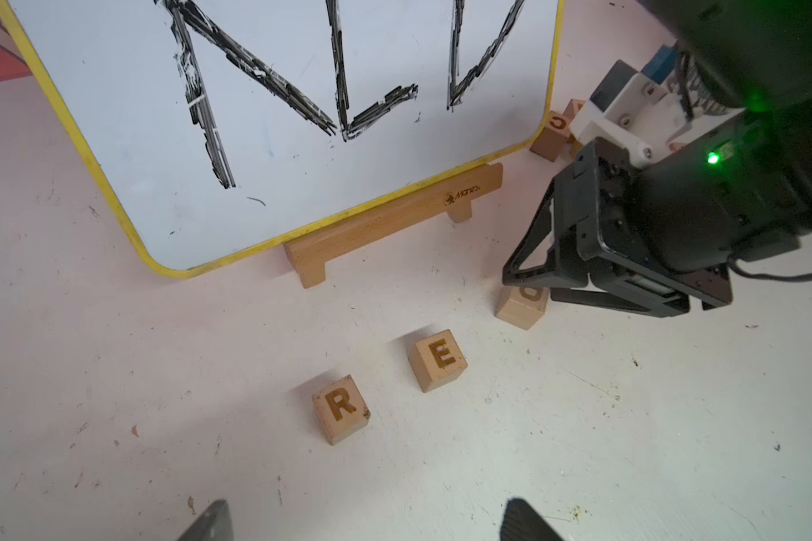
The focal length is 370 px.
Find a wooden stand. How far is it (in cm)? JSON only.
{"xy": [386, 226], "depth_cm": 28.5}
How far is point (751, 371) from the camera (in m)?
0.311
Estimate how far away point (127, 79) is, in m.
0.189
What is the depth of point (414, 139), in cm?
28.2
